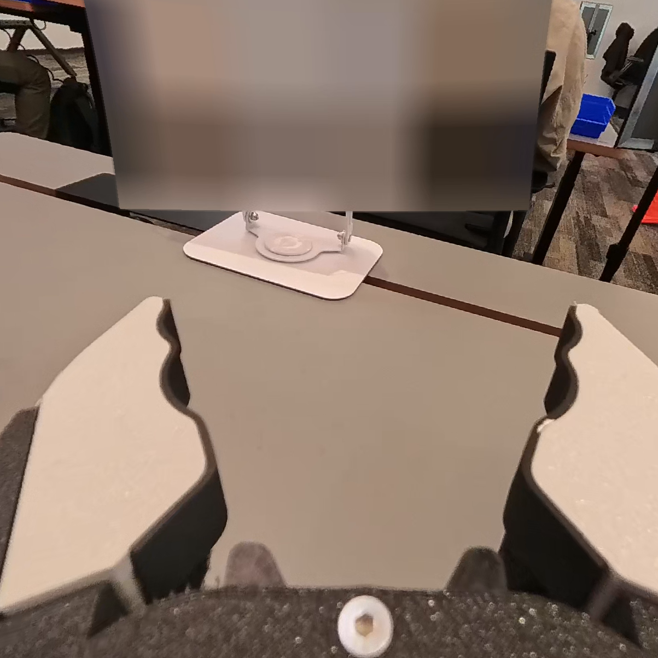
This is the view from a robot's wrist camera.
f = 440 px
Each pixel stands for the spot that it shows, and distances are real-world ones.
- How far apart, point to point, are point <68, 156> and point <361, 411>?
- 72.6 centimeters
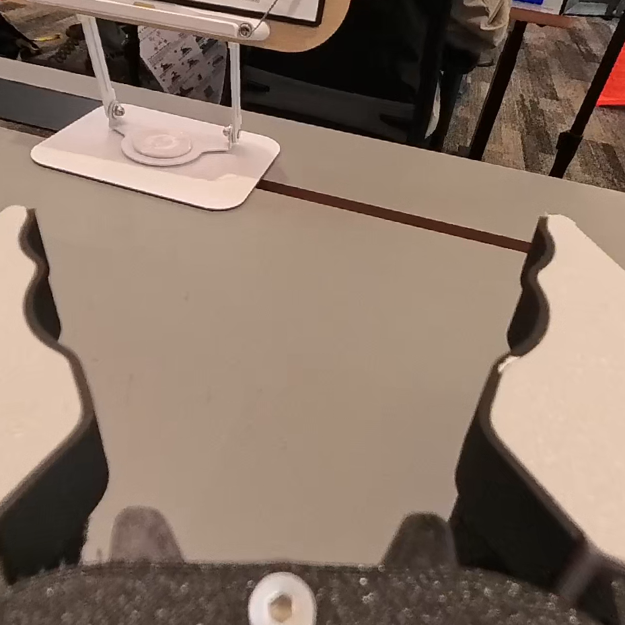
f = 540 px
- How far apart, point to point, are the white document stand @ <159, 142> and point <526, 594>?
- 56.7 centimeters
